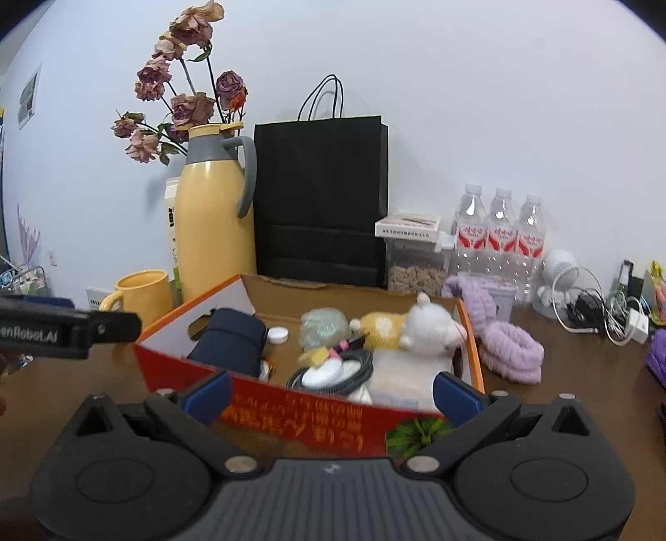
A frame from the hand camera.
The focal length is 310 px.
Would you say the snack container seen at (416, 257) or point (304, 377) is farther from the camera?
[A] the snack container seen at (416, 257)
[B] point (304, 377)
A

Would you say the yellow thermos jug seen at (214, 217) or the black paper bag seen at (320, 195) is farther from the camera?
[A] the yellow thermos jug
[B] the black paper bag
B

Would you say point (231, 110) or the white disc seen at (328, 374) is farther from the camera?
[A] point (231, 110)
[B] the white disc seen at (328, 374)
A

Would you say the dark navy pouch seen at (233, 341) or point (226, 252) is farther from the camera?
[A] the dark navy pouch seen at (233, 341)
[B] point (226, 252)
B

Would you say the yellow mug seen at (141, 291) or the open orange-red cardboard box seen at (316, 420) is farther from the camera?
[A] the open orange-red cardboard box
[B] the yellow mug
B

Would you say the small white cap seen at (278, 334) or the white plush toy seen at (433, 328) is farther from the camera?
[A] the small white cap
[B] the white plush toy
A

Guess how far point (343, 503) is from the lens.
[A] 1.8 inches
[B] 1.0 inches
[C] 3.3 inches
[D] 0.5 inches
A

